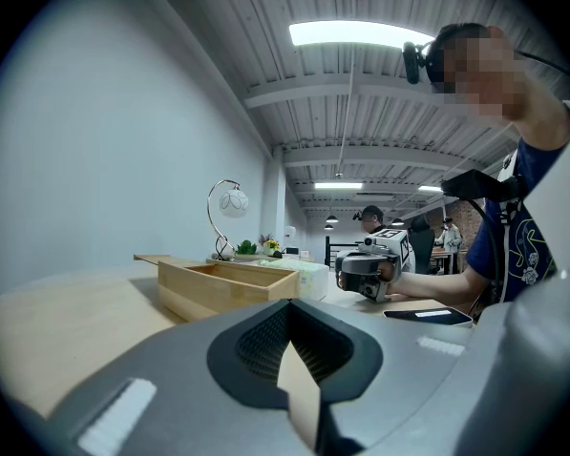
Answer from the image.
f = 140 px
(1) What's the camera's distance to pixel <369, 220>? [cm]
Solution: It's 122.6cm away.
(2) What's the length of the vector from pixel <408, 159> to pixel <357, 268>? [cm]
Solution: About 315.1cm apart.
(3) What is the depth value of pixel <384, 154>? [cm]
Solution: About 220.7cm from the camera.
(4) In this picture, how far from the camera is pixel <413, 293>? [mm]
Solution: 268mm.
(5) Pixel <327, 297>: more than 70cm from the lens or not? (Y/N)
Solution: N
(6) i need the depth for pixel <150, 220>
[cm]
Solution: Pixel <150, 220> sits about 77.6cm away.
